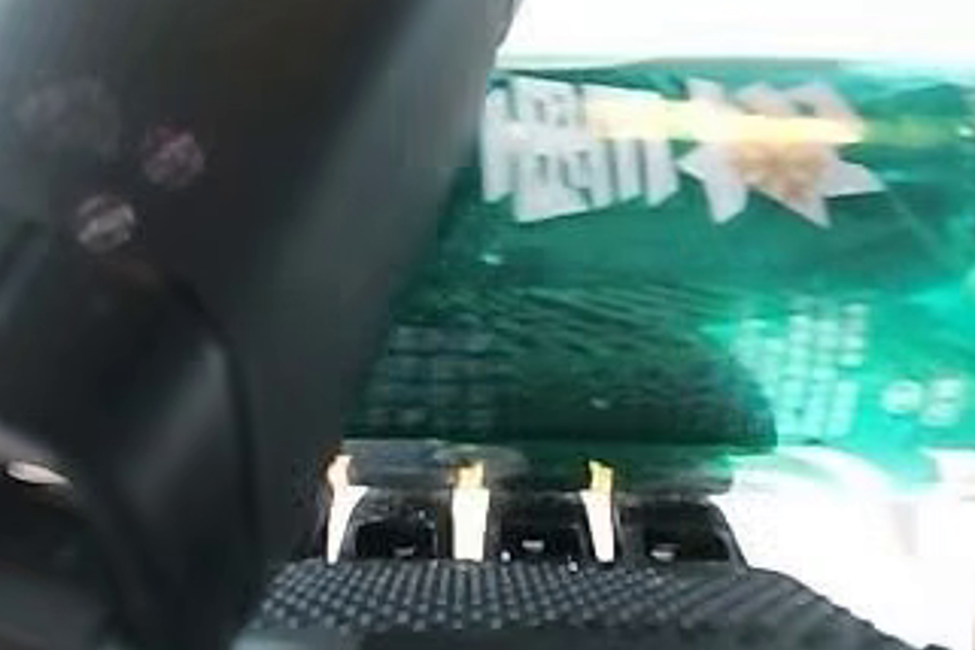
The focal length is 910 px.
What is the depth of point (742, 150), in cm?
10.5
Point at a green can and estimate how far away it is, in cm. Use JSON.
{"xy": [894, 274], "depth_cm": 10.4}
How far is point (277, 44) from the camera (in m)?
0.061
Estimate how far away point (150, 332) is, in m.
0.051
